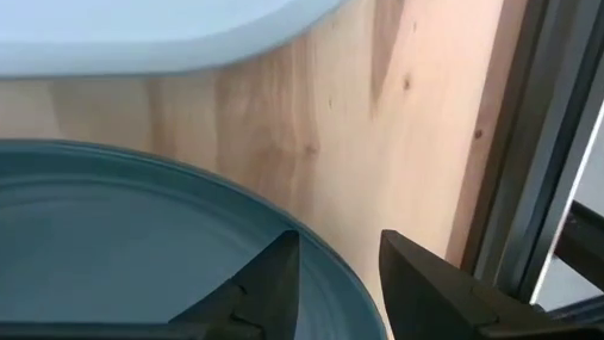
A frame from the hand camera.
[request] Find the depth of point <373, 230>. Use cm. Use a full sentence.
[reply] The range from the camera to point <373, 230> is 13.8 centimetres.
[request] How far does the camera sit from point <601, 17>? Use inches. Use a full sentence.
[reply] Point <601, 17> has a depth from the camera of 4.2 inches.
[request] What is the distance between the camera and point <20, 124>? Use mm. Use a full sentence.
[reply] From the lens, point <20, 124> is about 102 millimetres away.
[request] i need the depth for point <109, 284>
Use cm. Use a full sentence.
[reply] Looking through the camera, point <109, 284> is about 12.5 centimetres away.
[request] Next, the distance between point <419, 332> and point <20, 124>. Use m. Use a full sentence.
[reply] Between point <419, 332> and point <20, 124>, the distance is 0.111 metres.
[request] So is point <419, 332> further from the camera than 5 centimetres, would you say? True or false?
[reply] True
